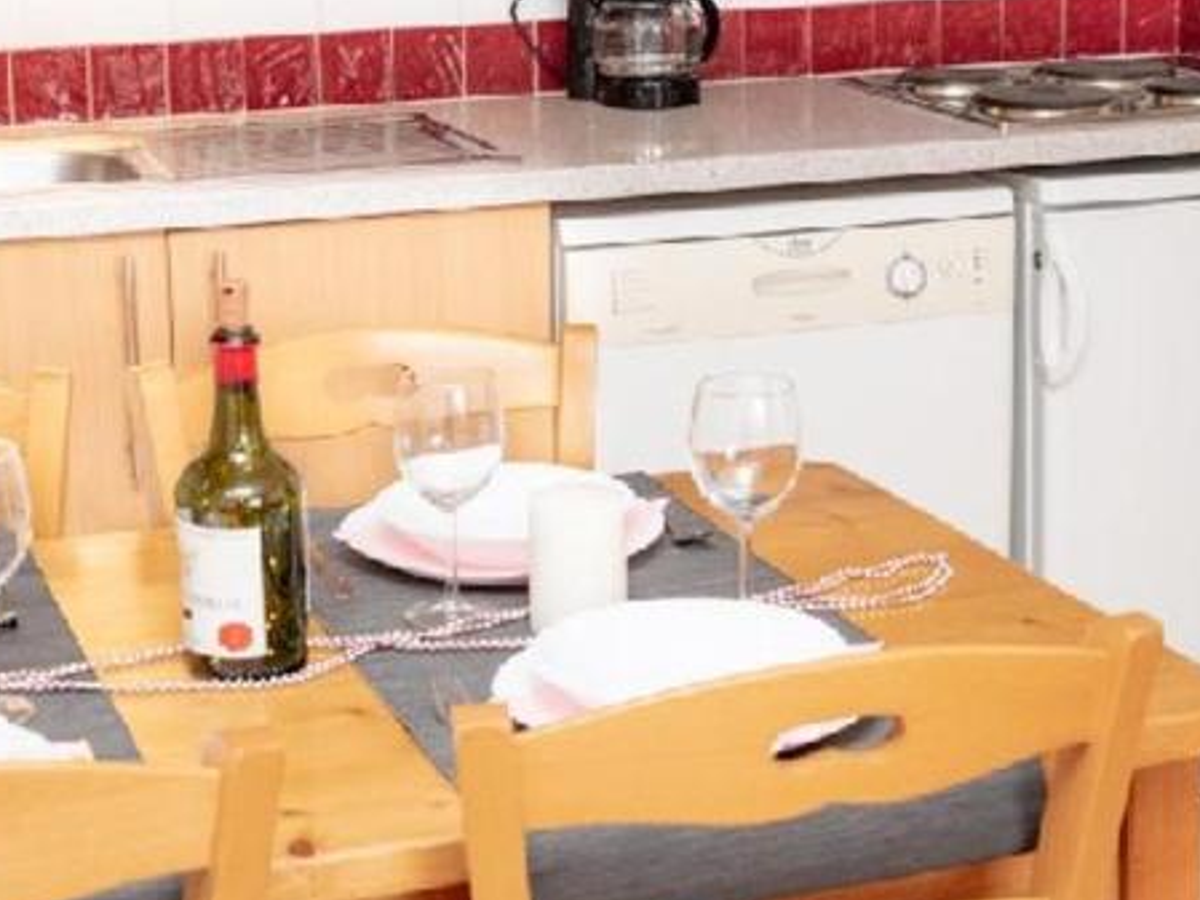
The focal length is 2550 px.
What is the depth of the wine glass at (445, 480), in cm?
177.9
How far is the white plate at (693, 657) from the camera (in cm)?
165.8
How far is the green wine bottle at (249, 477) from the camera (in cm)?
167.6
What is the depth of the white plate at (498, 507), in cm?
195.8
